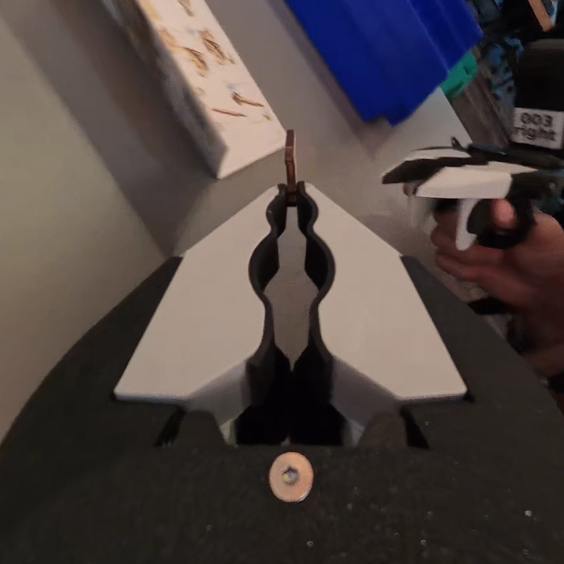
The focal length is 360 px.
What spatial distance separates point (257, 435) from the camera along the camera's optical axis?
22.0 cm

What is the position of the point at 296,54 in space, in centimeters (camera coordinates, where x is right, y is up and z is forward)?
(1.4, 22.5, 32.4)

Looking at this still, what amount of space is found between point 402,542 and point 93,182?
0.20m

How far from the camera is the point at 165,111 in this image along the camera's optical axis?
22.5cm

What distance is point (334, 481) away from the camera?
0.05 meters

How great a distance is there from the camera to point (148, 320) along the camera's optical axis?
0.268ft

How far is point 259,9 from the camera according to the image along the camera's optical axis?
0.998ft

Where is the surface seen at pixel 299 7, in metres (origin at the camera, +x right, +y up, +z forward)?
(0.018, 0.280, 0.328)

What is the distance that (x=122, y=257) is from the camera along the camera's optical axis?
19.4cm

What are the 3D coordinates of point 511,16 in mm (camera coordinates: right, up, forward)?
(1005, 1165, 1377)

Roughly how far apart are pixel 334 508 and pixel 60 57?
9.67 inches

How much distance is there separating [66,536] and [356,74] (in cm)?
39.4

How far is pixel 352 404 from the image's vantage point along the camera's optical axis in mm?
75

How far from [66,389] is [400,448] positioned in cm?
5.8

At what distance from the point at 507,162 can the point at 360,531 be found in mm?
285

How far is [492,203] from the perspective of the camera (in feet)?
0.78

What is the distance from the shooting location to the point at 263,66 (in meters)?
0.29
